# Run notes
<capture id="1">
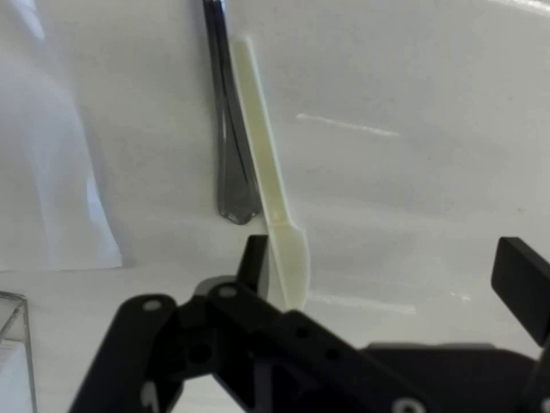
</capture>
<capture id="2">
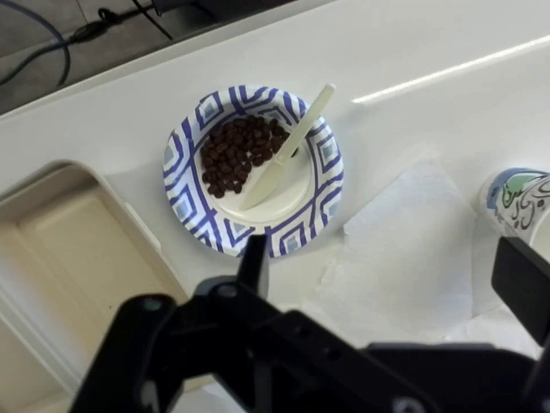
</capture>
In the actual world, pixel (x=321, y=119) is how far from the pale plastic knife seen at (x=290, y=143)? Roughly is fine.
3 cm
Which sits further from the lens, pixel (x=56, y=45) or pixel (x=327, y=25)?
pixel (x=56, y=45)
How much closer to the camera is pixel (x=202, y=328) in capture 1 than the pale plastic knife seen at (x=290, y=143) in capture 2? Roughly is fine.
23 cm
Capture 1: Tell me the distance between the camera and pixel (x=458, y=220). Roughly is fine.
20 cm
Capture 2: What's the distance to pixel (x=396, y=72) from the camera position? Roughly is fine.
36 cm
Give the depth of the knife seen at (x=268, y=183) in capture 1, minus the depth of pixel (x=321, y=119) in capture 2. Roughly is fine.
-15 cm
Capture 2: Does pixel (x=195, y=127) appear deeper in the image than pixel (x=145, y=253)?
no
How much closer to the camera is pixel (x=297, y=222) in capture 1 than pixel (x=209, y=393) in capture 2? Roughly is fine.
25 cm
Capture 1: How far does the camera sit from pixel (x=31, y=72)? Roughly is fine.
16 cm
